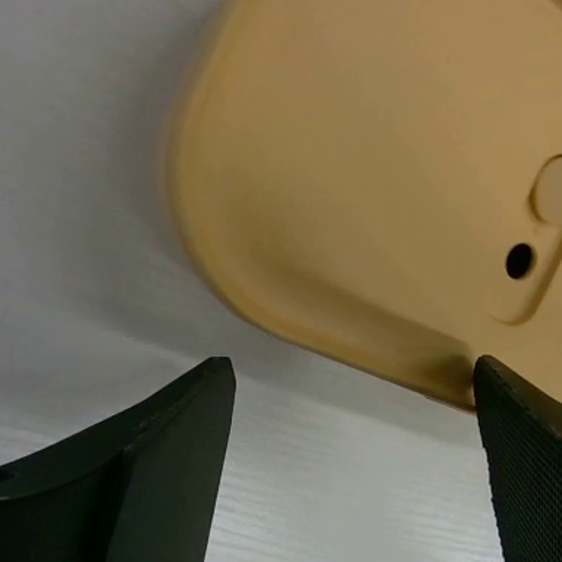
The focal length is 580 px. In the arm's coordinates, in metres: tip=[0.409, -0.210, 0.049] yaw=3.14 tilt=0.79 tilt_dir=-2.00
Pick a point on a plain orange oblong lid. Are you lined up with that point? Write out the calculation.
Plain orange oblong lid: at (433, 169)
Where the gripper would land, going straight down: (348, 372)
Gap right in the image ≈ 0.015 m
Gap up in the image ≈ 0.051 m
Image right, in the arm's axes = (cos(yaw), sin(yaw)) = (cos(3.14), sin(3.14)) = (-1.000, 0.002)
Image up, in the arm's axes = (-sin(yaw), cos(yaw)) = (-0.002, -1.000)
Move = gap right × image right + gap up × image up = 0.015 × (-1.000, 0.002) + 0.051 × (-0.002, -1.000) = (-0.015, -0.051) m
New position = tip + move = (0.409, -0.210) + (-0.015, -0.051) = (0.394, -0.261) m
Distance to move = √((-0.015)² + (-0.051)²) = 0.053 m
Lined up (within 0.02 m)? 0.053 ≥ 0.02, so no
